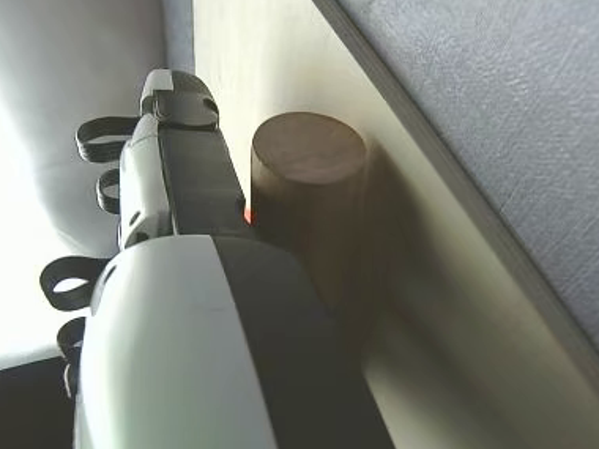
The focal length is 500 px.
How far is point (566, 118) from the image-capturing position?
82 mm

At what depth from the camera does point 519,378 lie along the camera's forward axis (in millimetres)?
93

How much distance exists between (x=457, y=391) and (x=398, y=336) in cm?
2.4

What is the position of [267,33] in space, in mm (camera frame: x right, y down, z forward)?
(-10, -59, 169)

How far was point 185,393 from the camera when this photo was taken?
2.27 inches

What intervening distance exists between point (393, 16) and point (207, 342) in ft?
0.290

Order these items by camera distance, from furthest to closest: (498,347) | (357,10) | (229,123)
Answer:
(229,123), (357,10), (498,347)

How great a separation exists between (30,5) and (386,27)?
0.248 meters

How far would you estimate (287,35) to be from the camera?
15.5cm

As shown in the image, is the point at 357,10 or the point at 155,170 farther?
the point at 357,10

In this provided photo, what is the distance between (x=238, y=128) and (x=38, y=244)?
26.8 centimetres

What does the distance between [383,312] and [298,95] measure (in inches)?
2.75

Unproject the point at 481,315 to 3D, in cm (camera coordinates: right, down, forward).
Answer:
(3.8, 1.9, 10.1)

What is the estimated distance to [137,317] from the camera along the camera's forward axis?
6.8 cm

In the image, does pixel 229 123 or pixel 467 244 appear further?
pixel 229 123

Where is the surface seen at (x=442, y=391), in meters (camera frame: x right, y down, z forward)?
(0.036, 0.041, 0.118)

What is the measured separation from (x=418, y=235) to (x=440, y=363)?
1.25 inches

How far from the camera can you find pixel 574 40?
0.259 feet

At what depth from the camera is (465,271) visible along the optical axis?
4.06 inches

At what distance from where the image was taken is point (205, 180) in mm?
109

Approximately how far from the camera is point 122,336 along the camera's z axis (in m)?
0.066

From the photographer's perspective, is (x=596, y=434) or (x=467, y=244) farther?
(x=467, y=244)

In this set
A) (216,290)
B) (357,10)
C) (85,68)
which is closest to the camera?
(216,290)
